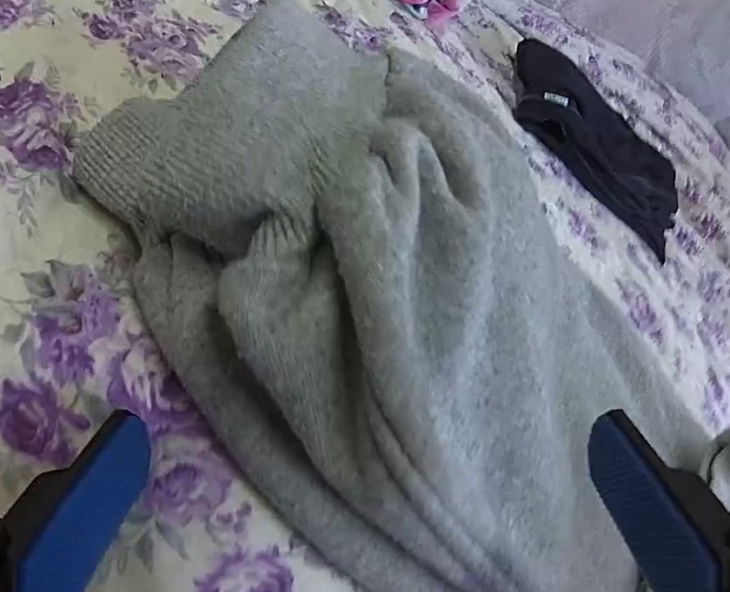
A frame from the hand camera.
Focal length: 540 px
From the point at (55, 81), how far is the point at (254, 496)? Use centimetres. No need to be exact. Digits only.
14

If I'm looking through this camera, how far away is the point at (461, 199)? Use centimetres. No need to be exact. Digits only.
12

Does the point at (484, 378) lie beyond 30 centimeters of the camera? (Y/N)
N.

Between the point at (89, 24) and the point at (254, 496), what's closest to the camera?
point at (254, 496)

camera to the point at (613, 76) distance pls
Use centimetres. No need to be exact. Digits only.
72

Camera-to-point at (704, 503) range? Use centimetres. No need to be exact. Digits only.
7

